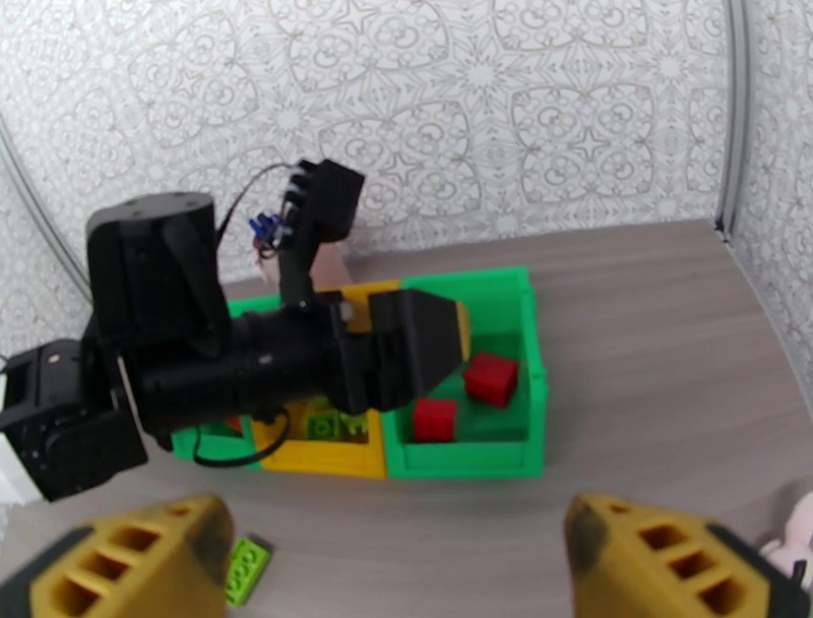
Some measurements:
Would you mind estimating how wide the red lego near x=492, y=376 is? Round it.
5 centimeters

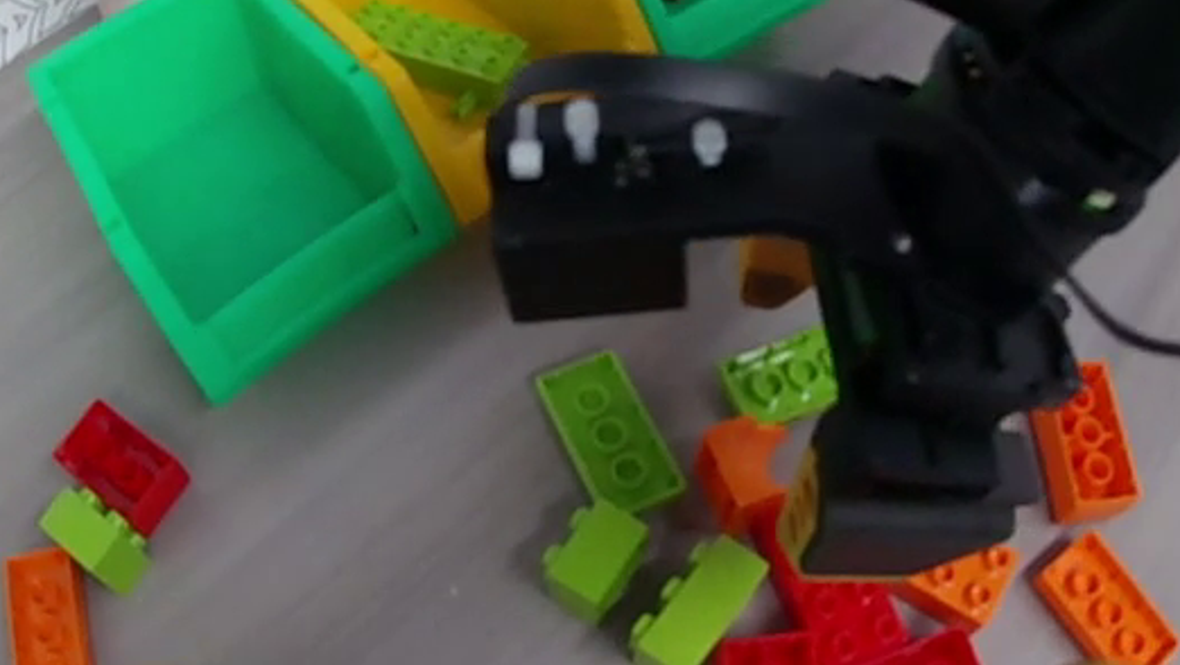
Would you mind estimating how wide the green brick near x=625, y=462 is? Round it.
3 centimeters

